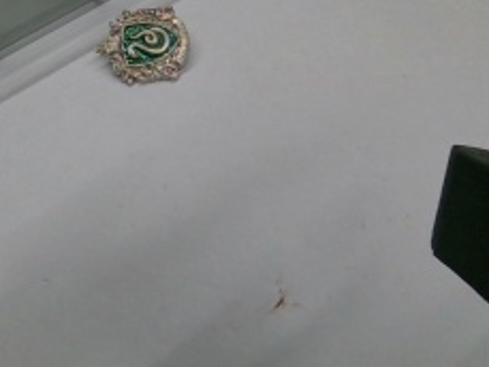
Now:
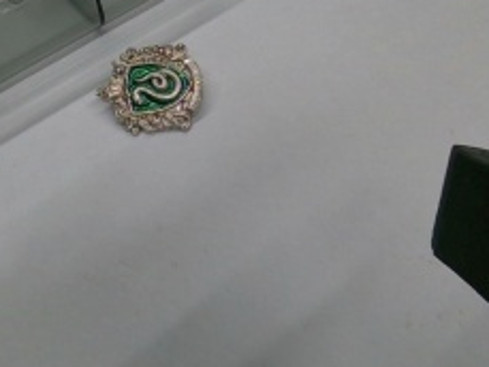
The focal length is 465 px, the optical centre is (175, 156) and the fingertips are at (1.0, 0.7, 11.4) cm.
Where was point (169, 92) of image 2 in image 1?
[159, 47]
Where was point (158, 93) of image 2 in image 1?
[150, 48]
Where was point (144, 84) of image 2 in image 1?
[137, 40]
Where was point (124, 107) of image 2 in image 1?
[120, 61]
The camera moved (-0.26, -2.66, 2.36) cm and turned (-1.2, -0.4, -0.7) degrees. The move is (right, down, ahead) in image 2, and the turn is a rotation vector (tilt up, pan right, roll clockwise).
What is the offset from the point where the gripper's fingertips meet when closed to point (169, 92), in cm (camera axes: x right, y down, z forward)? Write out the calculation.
Same point in image 1: (159, 47)
Lens distortion: small
With the camera's turn undone = (159, 47) rotated by (1.2, 0.4, 0.7) degrees = (164, 37)
Parallax in y = 37 - 92 = -55 px
Pixels from centre = 37 - 156 = -119 px
Depth = (focal length · move down - pixels from centre · move ahead) / parallax = (465 · (-2.66) - (-119) · 2.36) / (-55) = (-1236.9 - (-280.84)) / (-55) = -956.06 / (-55) = 17.4 cm
Right of the camera = (x - centre x) · depth / focal length = (169 - 175) · 17.4 / 465 = -0.2 cm
Down from the camera = (y - centre y) · depth / focal length = (92 - 156) · 17.4 / 465 = -2.4 cm
Offset = (right, down, depth) - fingertips = (-0.2, -2.4, 17.4) - (1.0, 0.7, 11.4) = (-1.2, -3.1, 6.0) cm
Between the fingers? no
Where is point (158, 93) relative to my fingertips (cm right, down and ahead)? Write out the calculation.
Same point in image 1: (150, 48)
Lens distortion: small
With the camera's turn undone = (150, 48) rotated by (1.2, 0.4, 0.7) degrees = (155, 37)
Parallax in y = 37 - 93 = -56 px
Pixels from centre = 37 - 156 = -119 px
Depth = (focal length · move down - pixels from centre · move ahead) / parallax = (465 · (-2.66) - (-119) · 2.36) / (-56) = (-1236.9 - (-280.84)) / (-56) = -956.06 / (-56) = 17.1 cm
Right of the camera = (x - centre x) · depth / focal length = (158 - 175) · 17.1 / 465 = -0.6 cm
Down from the camera = (y - centre y) · depth / focal length = (93 - 156) · 17.1 / 465 = -2.3 cm
Offset = (right, down, depth) - fingertips = (-0.6, -2.3, 17.1) - (1.0, 0.7, 11.4) = (-1.6, -3.0, 5.7) cm
Between the fingers? no
